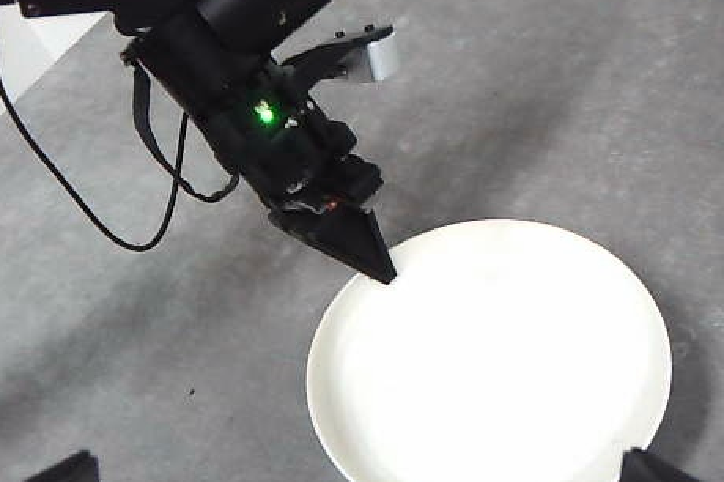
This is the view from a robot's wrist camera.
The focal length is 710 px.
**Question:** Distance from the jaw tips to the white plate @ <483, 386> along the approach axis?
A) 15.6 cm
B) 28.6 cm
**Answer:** B)

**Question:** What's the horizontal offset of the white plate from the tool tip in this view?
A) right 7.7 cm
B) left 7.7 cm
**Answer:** A)

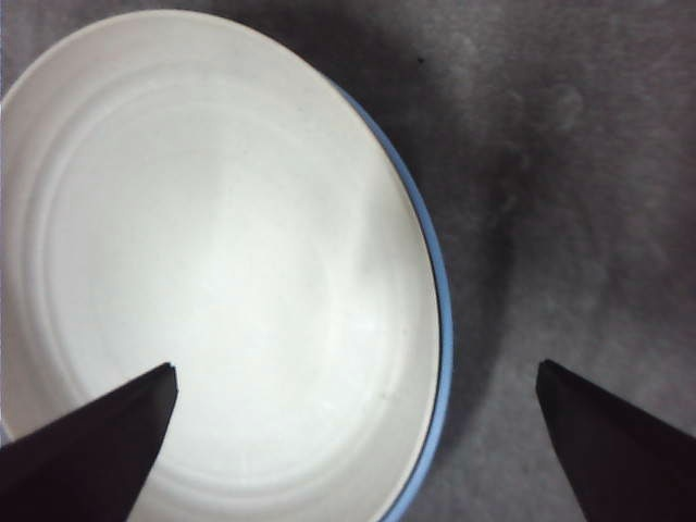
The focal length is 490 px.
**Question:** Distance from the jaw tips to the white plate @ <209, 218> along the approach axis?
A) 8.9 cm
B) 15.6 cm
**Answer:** A)

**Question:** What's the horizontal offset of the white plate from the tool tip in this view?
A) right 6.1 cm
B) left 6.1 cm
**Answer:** B)

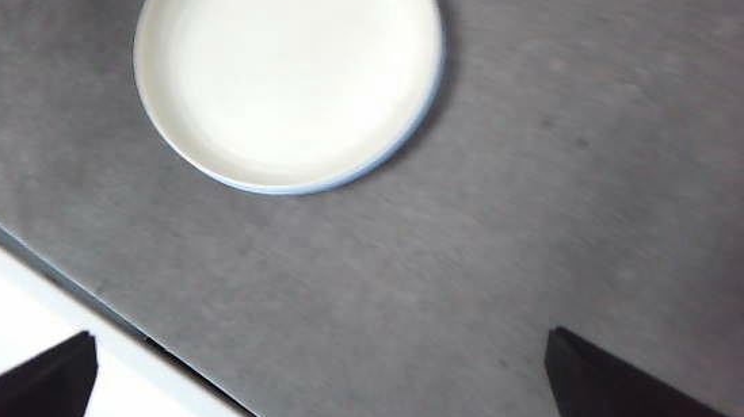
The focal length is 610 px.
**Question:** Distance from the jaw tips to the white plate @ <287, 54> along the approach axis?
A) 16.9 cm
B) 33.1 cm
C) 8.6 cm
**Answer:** B)

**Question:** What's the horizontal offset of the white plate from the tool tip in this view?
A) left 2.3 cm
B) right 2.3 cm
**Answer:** A)

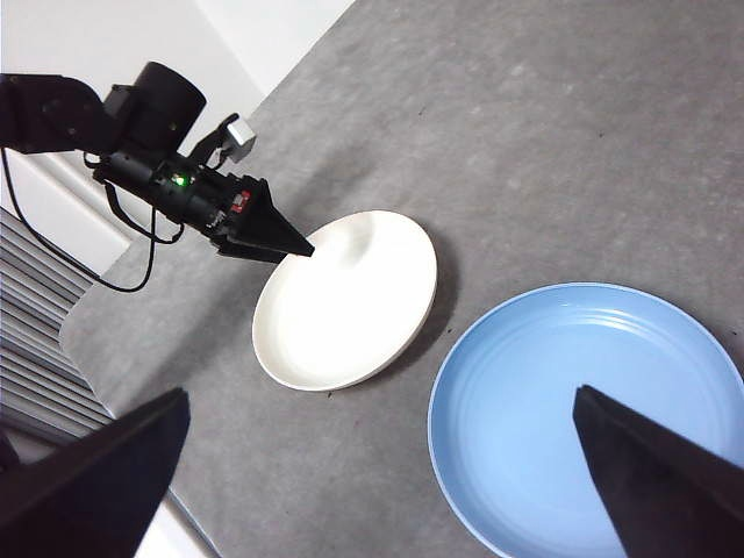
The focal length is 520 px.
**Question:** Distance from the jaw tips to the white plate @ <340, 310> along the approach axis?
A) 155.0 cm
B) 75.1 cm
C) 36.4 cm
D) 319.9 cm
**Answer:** C)

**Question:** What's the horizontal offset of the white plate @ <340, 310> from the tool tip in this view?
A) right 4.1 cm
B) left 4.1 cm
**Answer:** B)

